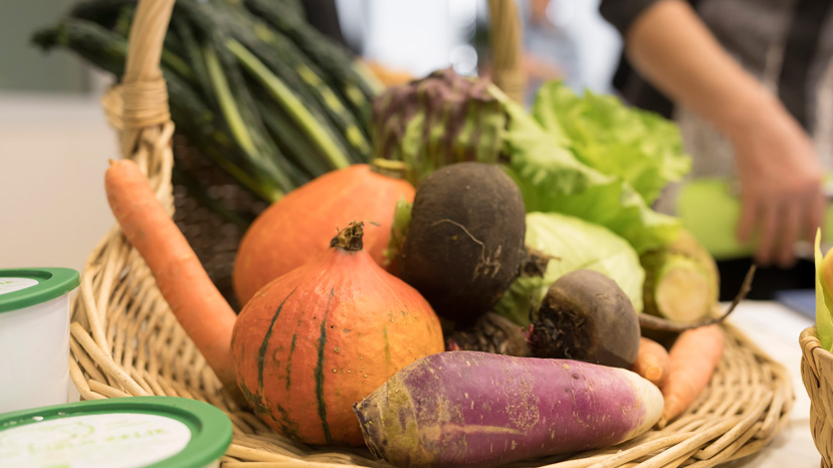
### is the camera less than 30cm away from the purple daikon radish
Nope.

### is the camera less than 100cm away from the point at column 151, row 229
Yep.

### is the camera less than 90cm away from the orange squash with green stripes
Yep.

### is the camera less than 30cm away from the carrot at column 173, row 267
Nope.

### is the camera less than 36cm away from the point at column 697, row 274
Nope.

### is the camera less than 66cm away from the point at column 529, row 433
Yep.

